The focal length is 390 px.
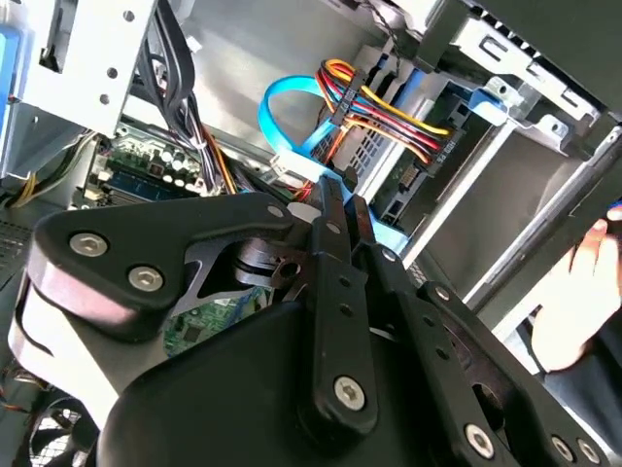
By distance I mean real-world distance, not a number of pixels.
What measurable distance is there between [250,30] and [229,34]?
15mm

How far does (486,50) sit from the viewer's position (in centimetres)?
14.4

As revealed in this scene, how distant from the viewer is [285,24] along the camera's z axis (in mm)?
280

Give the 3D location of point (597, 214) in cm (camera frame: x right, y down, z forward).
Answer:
(14.1, -0.8, 18.7)

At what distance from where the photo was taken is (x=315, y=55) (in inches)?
11.55

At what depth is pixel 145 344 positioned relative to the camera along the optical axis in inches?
2.88

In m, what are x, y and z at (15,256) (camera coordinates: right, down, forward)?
(-0.197, 0.017, 0.254)

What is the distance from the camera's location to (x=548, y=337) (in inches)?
21.64

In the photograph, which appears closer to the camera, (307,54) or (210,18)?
(210,18)

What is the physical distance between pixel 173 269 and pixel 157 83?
0.16 meters

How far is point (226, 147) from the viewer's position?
31.8cm

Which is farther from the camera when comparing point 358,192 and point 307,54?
point 307,54

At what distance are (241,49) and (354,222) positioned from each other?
0.662 feet

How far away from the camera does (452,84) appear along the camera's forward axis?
17.9 centimetres

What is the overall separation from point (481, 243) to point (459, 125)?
100 millimetres

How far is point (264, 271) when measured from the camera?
11.4 cm
